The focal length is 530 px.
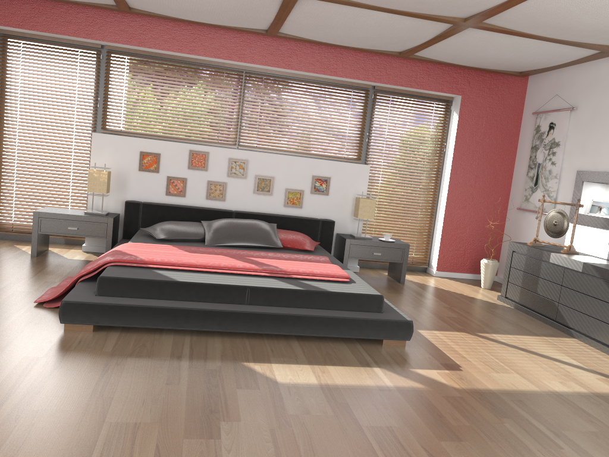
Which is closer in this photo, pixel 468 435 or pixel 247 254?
pixel 468 435

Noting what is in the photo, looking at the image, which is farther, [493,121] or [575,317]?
[493,121]

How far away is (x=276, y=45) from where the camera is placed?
5.54 meters

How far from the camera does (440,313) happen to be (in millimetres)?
4496

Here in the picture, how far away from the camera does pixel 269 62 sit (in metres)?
5.55

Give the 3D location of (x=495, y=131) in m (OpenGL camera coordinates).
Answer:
(2.22, 1.13, -6.13)

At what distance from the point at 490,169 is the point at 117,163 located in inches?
164

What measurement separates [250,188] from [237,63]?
132cm

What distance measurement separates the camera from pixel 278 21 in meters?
4.71

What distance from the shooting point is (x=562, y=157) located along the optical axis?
542cm

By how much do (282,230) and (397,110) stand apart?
2.07m

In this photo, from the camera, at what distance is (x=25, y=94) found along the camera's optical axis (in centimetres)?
532

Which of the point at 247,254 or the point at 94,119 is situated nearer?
the point at 247,254

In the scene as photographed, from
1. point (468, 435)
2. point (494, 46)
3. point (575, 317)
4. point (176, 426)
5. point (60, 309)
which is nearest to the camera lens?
point (176, 426)

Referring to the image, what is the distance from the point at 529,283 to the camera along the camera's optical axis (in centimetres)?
488

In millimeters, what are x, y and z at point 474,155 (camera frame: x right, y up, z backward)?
(1972, 846, -6127)

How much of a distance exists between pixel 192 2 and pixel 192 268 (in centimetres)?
222

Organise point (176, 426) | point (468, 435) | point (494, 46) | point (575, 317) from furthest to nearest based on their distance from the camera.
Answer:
point (494, 46) > point (575, 317) > point (468, 435) > point (176, 426)

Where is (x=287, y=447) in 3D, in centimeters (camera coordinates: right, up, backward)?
(-7, -87, -210)

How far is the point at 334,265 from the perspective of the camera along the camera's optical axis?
4.18 m

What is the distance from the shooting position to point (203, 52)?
542cm

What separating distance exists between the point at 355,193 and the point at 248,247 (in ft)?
5.08

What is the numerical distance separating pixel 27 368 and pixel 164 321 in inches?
31.6
